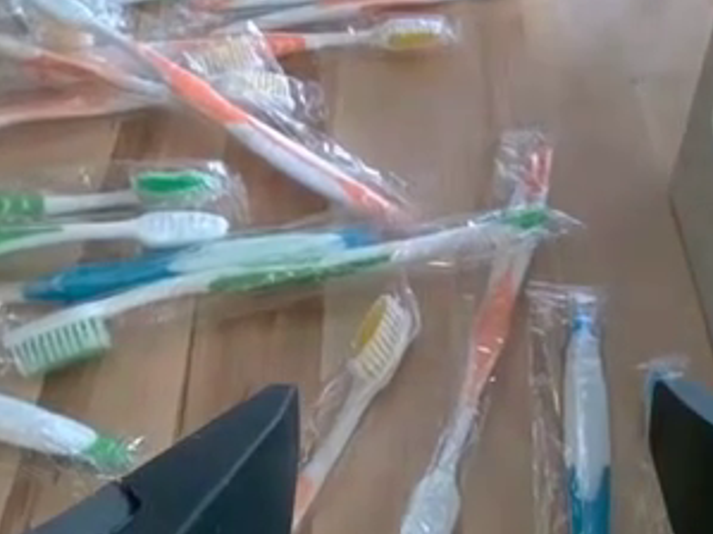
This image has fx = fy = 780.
Input: how far apart the point at <544, 141> and the point at <15, 15>
[centimetres]
Output: 23.4
Input: Q: distance between the point at <544, 377> and the point at <668, 525> (centimetres)?
Output: 5.8
Input: Can you tell if the point at <711, 261> is more than 10 cm away from the camera?
Output: yes
Input: So how far away from us is the point at <46, 532> in this picture (centimetres)?
Output: 6.6
Input: What distance separates the point at <15, 15> from the camera (centimetres)?
Output: 34.6
